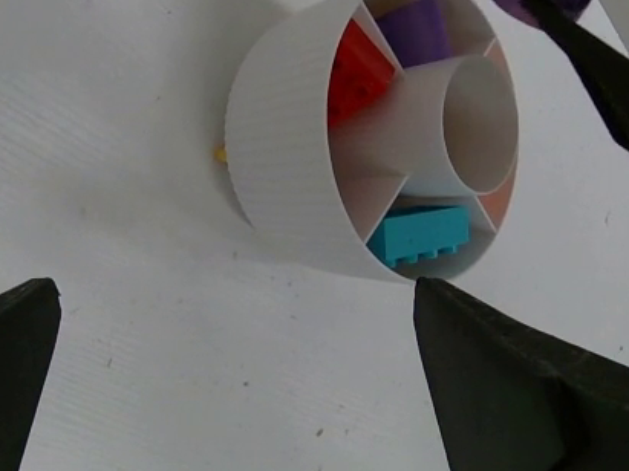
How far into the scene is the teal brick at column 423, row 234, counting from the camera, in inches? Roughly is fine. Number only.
11
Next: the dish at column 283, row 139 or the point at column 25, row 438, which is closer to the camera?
point at column 25, row 438
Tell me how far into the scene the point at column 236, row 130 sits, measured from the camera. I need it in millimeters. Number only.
285
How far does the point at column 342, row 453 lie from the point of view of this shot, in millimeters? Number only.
390
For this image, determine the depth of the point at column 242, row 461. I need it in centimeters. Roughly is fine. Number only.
34
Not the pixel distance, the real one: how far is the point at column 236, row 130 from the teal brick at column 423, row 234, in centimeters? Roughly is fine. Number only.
10
